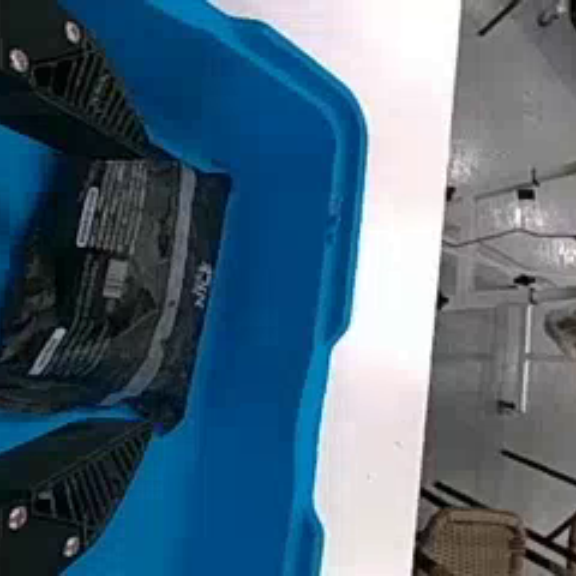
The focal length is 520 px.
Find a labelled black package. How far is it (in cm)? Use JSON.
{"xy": [109, 294], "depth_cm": 20.9}
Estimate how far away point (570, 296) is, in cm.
101.7
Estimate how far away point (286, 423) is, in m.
0.236
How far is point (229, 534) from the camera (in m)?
0.242
